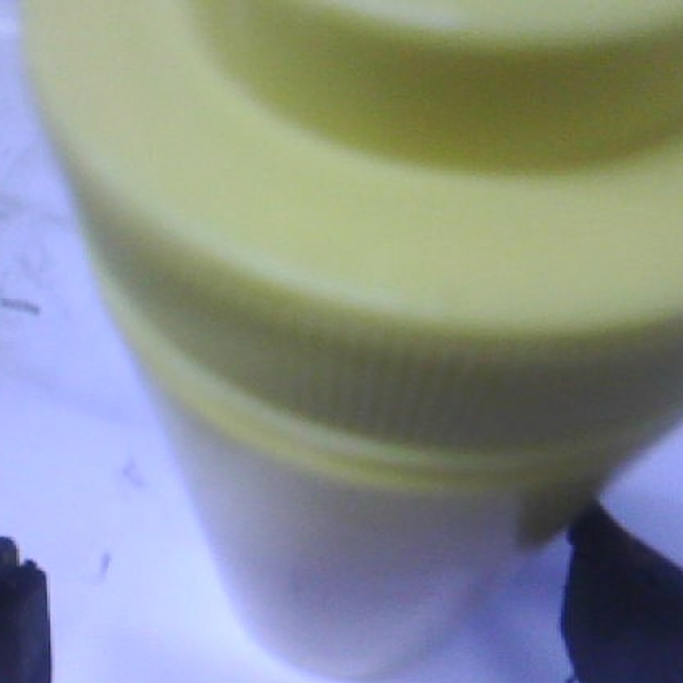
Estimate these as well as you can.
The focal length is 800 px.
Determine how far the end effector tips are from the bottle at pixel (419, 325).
approximately 63 mm
